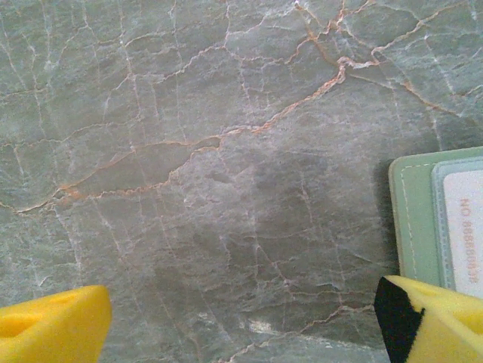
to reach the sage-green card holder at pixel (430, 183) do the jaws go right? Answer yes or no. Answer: Yes.
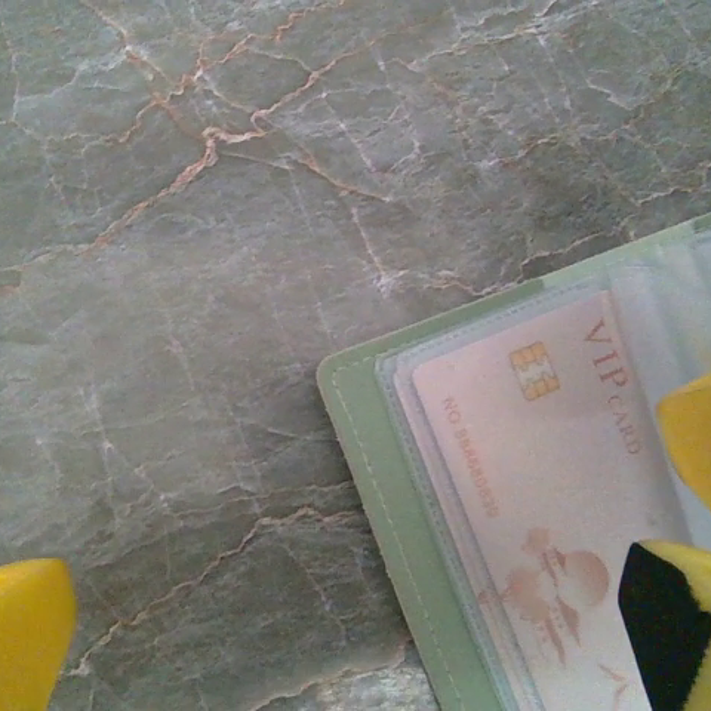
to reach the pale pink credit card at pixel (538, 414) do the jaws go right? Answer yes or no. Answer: Yes.
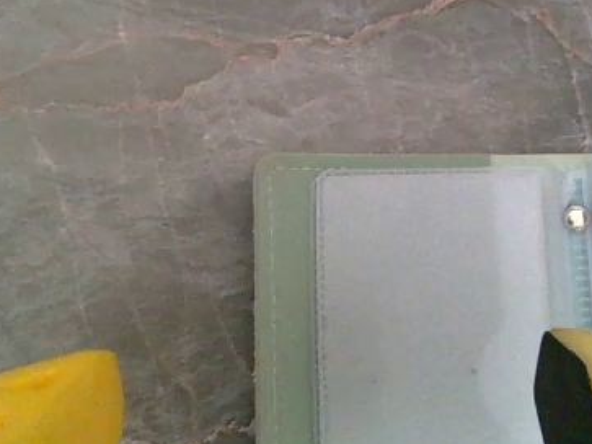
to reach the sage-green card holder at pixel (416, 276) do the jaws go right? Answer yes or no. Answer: Yes.
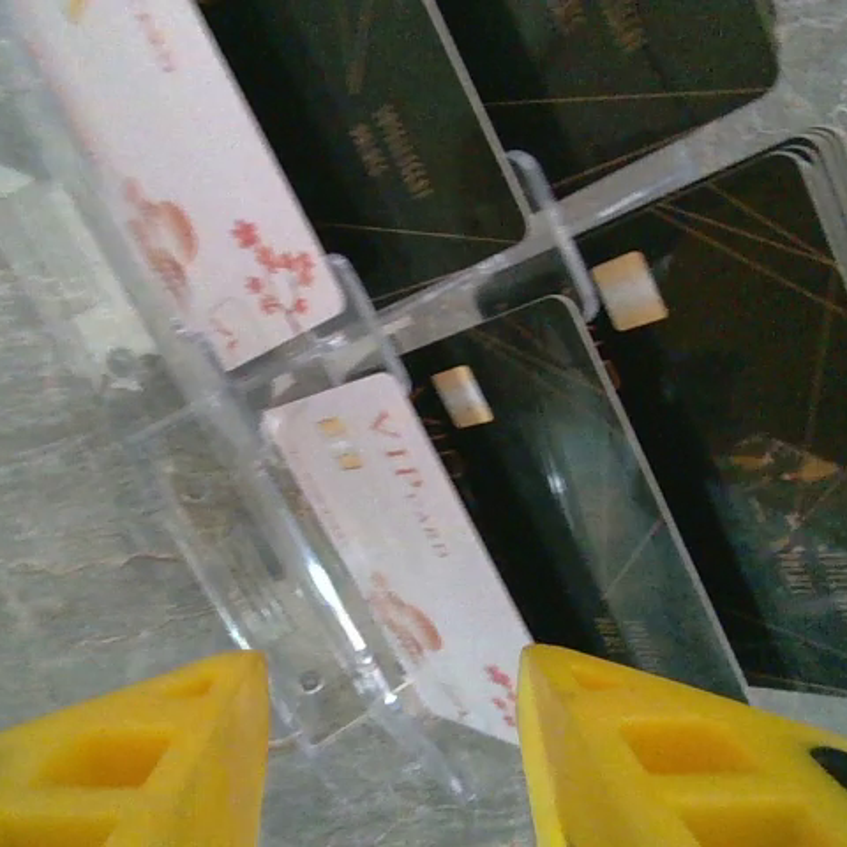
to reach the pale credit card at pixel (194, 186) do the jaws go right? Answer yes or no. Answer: No.
